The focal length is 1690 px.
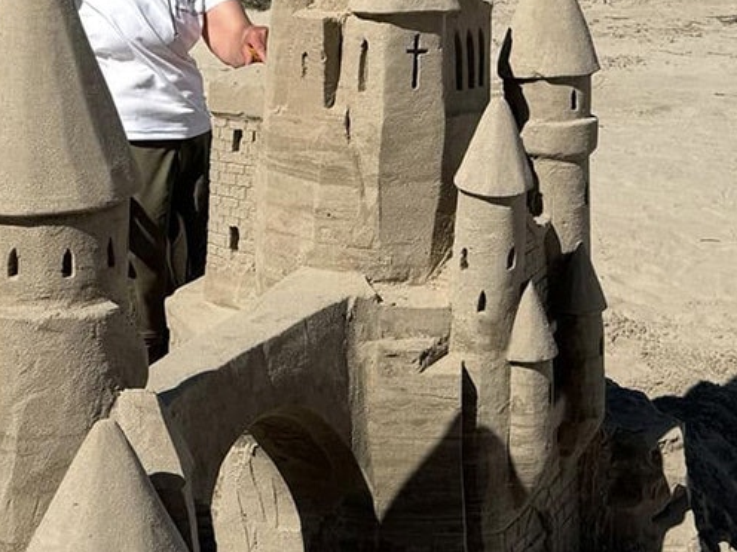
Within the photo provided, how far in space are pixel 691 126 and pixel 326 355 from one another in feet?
24.0

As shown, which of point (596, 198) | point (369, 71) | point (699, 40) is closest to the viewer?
point (369, 71)

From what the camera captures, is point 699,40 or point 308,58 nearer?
point 308,58

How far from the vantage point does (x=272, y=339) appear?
189 inches

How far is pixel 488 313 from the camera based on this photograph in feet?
17.6

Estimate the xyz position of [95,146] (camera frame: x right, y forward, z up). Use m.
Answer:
(-0.62, 3.84, 0.30)

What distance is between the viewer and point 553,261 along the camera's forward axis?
595 cm

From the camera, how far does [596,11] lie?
15.7m

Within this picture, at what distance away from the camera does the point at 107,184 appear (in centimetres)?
384

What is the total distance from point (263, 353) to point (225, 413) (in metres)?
0.29

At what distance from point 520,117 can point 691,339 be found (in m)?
2.98

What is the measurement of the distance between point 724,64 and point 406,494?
910cm

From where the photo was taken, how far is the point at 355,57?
5.25m

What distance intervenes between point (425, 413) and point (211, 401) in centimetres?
112

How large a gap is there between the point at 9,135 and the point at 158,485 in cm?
86

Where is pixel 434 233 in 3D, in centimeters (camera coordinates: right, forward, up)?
(21, 547, 14)

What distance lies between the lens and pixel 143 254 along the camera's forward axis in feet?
17.3

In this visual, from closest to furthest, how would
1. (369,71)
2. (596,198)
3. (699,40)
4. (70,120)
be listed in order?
(70,120) → (369,71) → (596,198) → (699,40)

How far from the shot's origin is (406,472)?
17.8ft

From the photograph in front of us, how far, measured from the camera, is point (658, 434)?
6.40m

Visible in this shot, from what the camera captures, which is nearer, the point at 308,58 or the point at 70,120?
the point at 70,120

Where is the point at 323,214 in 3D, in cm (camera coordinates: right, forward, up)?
(-15, 539, 20)

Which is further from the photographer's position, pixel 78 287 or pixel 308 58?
pixel 308 58
